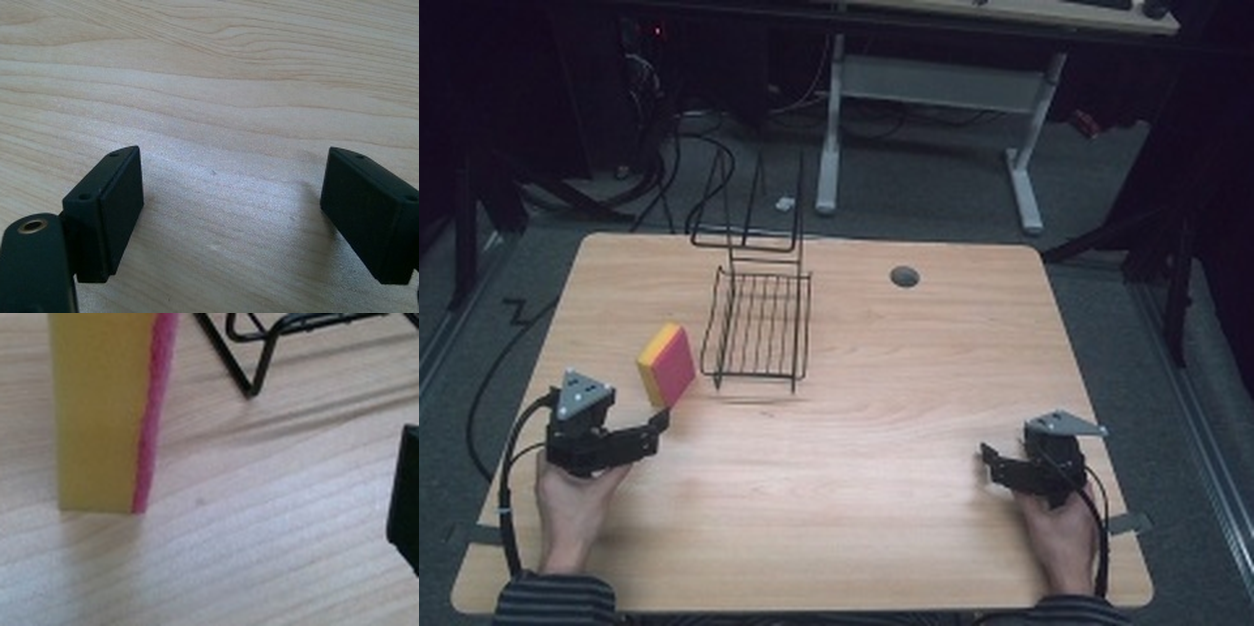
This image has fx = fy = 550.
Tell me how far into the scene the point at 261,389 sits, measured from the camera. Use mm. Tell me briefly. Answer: Looks like 238 mm.
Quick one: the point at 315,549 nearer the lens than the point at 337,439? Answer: Yes
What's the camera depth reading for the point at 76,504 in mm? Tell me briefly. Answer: Around 186 mm.
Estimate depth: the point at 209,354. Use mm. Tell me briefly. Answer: Depth: 244 mm.
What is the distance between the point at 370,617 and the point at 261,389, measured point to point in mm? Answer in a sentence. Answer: It's about 100 mm.
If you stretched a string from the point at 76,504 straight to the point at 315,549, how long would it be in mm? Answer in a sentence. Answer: The distance is about 84 mm.
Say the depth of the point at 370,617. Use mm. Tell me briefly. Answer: About 189 mm.
